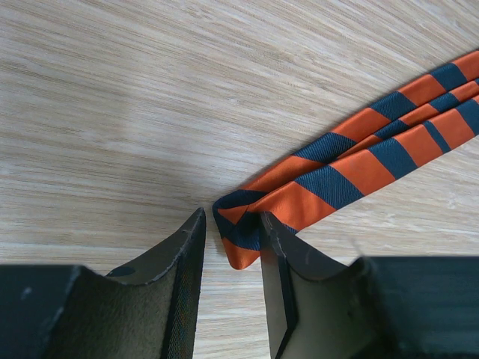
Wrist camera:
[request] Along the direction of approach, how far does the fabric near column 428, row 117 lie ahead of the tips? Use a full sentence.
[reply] Along the gripper's pointing direction, the fabric near column 428, row 117 lies ahead of the fingertips by 8.3 centimetres.
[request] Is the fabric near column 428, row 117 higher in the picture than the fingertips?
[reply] Yes.
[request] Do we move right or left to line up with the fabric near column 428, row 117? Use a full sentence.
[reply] In the photo, the fabric near column 428, row 117 is found to the right of the gripper.
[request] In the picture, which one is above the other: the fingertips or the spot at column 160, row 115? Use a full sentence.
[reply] In the picture, the spot at column 160, row 115 is above the fingertips.
